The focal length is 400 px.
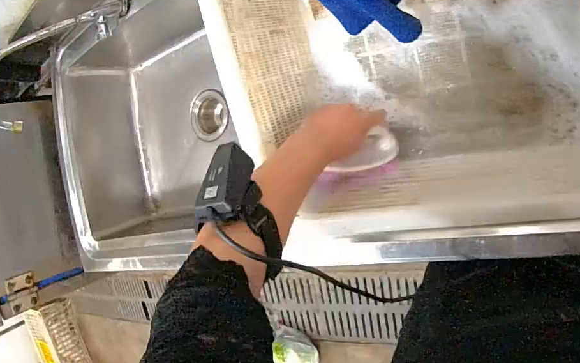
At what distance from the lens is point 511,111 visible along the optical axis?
472mm

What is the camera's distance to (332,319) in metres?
1.567

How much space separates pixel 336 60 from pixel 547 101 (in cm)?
32.0

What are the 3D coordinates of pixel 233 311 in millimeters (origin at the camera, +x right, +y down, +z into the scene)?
(-41, 89, 266)

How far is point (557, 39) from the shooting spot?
0.418m

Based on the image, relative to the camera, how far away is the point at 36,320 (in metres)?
2.853

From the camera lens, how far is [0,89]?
143.6cm

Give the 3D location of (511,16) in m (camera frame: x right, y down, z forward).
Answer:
(0.286, -0.241, 0.446)

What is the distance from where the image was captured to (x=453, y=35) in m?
0.500

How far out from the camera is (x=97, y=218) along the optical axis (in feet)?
2.851

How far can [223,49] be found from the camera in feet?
1.603

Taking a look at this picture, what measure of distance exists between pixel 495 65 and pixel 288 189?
1.114ft

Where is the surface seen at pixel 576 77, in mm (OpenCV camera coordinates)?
(373, -159, 416)

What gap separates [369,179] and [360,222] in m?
0.097

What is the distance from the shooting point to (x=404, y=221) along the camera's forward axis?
0.438 m
